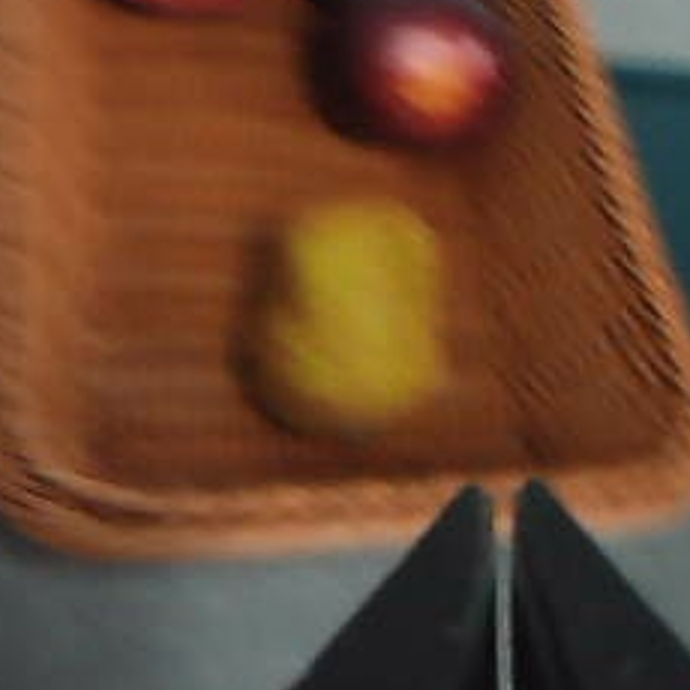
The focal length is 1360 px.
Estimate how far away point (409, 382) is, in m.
0.368
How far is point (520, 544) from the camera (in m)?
0.111
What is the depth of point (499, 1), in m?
0.492
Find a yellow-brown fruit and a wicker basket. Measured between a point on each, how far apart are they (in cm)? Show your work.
Yellow-brown fruit: at (349, 322), depth ≈ 36.2 cm
Wicker basket: at (121, 376), depth ≈ 37.9 cm
Offset across the image ≈ 6.7 cm
Depth offset = 37.9 − 36.2 = 1.7 cm
Straight-line distance = √(offset across the image² + depth offset²) = √(6.7² + 1.7²) = 6.9 cm
